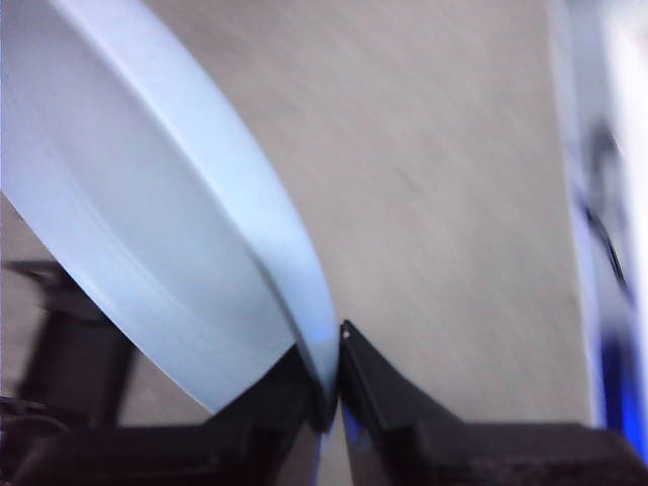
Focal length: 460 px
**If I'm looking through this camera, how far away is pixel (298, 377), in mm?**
96 mm

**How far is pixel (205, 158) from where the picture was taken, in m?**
0.068 m

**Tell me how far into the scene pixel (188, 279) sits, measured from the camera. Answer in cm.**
15.7 cm

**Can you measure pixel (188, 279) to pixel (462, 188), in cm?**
26.3 cm

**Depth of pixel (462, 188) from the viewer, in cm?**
36.4 cm

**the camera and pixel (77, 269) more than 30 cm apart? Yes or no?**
no

